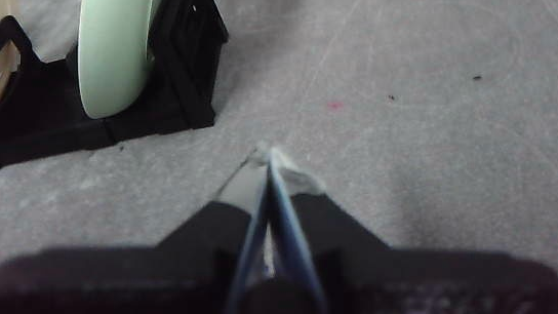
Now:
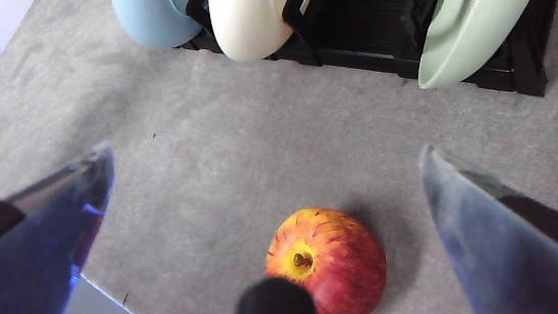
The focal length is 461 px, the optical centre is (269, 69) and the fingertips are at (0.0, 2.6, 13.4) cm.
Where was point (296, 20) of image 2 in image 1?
out of view
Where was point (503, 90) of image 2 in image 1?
[180, 131]
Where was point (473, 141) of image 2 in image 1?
[156, 178]
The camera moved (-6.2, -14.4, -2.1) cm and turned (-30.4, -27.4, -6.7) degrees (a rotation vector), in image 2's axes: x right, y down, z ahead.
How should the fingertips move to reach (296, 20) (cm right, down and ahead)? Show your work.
Same point in image 1: out of view, so can't triangulate
Estimated depth ≈ 38.1 cm
Right of the camera = (x - centre x) × depth / focal length = (296 - 269) × 38.1 / 461 = 2.2 cm
Down from the camera = (y - centre y) × depth / focal length = (20 - 69) × 38.1 / 461 = -4.0 cm
From the fingertips = (right, down, depth) - fingertips = (2.2, -4.0, 38.1) - (0.0, 2.6, 13.4) = (2.2, -6.6, 24.7) cm
Between the fingers? no
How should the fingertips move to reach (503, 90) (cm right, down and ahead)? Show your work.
Same point in image 1: (180, 131)
Lens distortion: small
Corrected for the turn = (180, 131) rotated by (30.4, 27.4, 6.7) degrees = (421, -129)
Parallax in y = -129 - 90 = -219 px
Pixels from centre = -129 - 69 = -198 px
Depth = (focal length × move down - pixels from centre × move ahead) / parallax = (461 × (-14.4) - (-198) × (-2.1)) / (-219) = (-6638.4 - 415.8) / (-219) = -7054.2 / (-219) = 32.2 cm
Right of the camera = (x - centre x) × depth / focal length = (503 - 269) × 32.2 / 461 = 16.3 cm
Down from the camera = (y - centre y) × depth / focal length = (90 - 69) × 32.2 / 461 = 1.5 cm
From the fingertips = (right, down, depth) - fingertips = (16.3, 1.5, 32.2) - (0.0, 2.6, 13.4) = (16.3, -1.1, 18.8) cm
Between the fingers? no
